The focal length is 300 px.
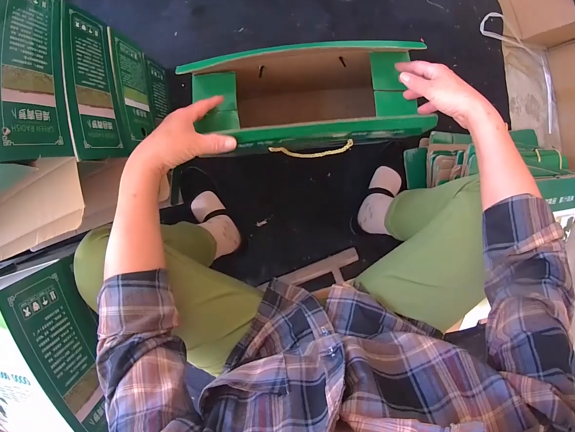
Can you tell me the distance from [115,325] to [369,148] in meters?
0.614

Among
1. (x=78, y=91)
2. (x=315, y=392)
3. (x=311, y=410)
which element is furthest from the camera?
(x=78, y=91)

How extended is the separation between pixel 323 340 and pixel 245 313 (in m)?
0.168

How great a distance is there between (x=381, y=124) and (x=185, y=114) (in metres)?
0.244

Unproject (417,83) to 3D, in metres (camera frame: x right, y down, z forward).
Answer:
(0.168, -0.171, 0.335)

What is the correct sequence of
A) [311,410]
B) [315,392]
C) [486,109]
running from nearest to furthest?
[311,410] → [315,392] → [486,109]

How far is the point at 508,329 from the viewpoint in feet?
0.677

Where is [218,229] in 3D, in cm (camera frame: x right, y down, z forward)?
(-14.2, 2.8, 60.5)

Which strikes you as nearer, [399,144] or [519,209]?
[519,209]

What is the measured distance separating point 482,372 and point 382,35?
0.728 meters

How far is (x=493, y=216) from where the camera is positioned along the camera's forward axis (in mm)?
281

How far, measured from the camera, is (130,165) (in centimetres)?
29.9

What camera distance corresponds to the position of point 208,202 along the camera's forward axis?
66.7cm

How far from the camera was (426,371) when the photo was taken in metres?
0.219

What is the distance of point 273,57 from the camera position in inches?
16.95

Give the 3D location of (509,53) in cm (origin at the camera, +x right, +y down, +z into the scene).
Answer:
(65.5, -48.0, 60.4)

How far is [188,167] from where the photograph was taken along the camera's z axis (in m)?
0.697

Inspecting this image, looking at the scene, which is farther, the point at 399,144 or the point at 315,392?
the point at 399,144

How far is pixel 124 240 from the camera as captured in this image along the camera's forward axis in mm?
288

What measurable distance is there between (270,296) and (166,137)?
11.37 inches

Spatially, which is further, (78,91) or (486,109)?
(78,91)

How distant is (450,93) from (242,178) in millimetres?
523

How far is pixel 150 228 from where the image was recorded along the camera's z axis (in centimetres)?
30.8
